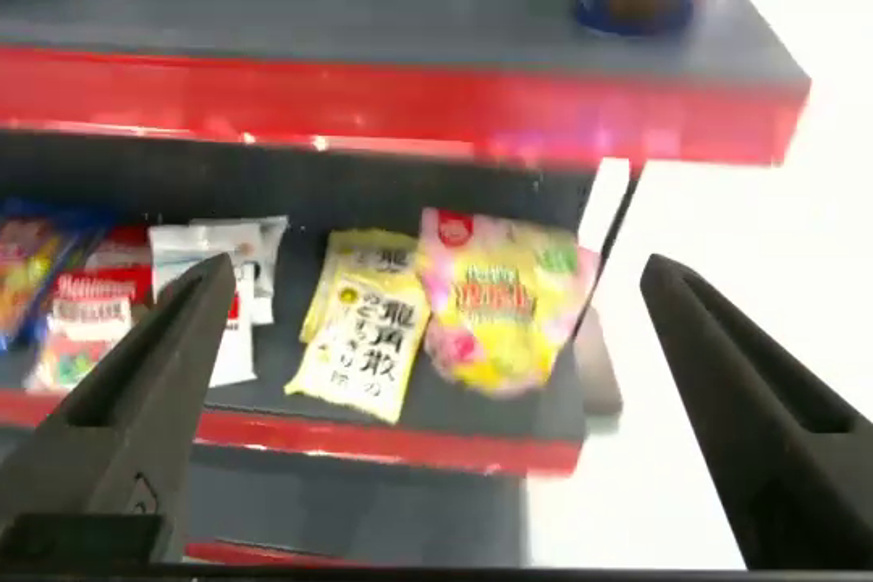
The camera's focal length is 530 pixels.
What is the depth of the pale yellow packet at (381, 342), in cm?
63.4
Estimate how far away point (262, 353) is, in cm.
64.6
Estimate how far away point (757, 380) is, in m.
0.09
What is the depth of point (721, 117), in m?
0.26
